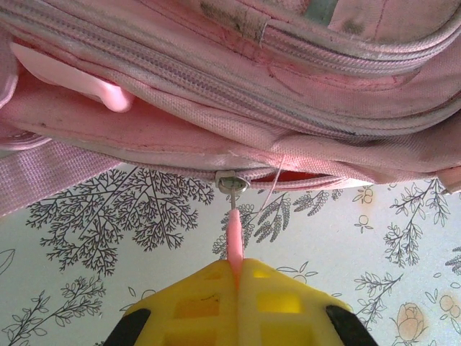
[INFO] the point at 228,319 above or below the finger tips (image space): Below
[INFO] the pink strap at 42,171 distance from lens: 12cm
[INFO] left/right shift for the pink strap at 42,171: Left 9cm
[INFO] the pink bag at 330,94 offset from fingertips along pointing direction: 3cm
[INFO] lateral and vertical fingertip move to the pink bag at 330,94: Right 3cm, up 5cm
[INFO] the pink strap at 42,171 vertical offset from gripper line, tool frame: Up 2cm
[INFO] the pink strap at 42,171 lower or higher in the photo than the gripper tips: Higher
